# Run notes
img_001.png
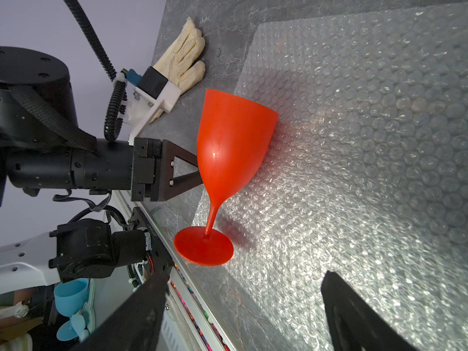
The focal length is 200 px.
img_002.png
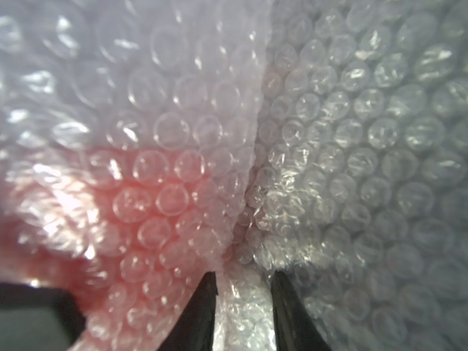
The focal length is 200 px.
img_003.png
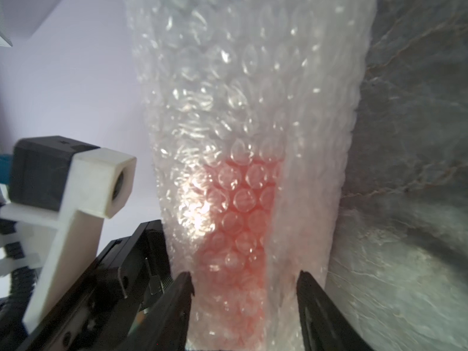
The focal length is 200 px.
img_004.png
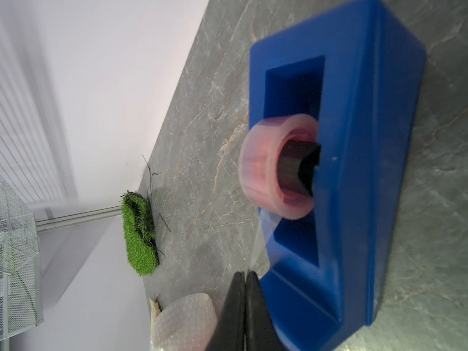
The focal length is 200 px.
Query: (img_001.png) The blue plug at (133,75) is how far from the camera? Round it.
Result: about 9 inches
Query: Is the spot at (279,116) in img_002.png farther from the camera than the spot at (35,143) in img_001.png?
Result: no
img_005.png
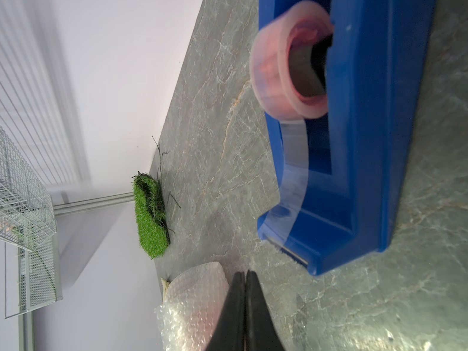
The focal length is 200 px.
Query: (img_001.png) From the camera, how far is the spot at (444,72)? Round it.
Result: about 5 inches
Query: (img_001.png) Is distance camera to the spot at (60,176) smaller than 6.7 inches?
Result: no
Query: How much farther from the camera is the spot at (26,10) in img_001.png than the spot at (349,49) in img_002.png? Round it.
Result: 14 inches
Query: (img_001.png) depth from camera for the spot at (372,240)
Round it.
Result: about 6 inches
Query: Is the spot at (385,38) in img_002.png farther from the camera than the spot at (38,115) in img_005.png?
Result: no
